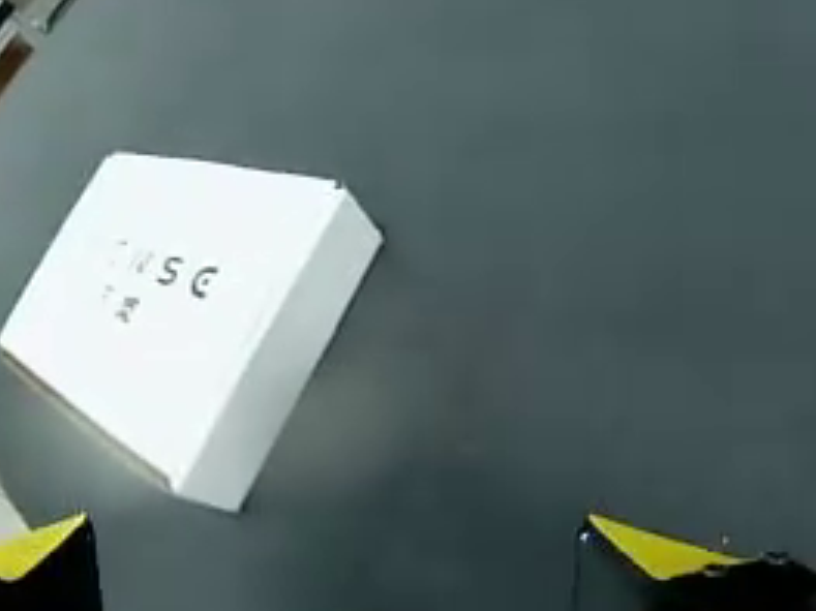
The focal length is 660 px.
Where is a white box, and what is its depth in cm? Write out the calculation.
Pixel: (193, 286)
Edges: (109, 440), (253, 172)
Size in pixels = √((253 − 109)² + (440 − 172)²) = 304 px
Physical size ≈ 13.3 cm
Distance = focal length × physical size ÷ size in pixels = 660 × 13.3 ÷ 304 = 28.9 cm
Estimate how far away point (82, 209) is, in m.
0.353
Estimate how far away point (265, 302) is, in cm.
25.3
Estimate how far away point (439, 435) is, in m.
0.233
